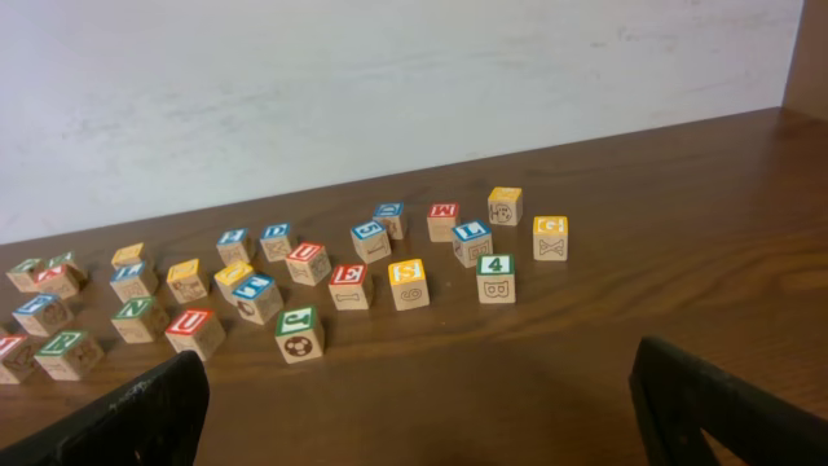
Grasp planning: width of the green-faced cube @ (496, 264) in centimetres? About 3 cm.
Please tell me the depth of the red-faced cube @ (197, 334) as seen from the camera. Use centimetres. About 34 cm.
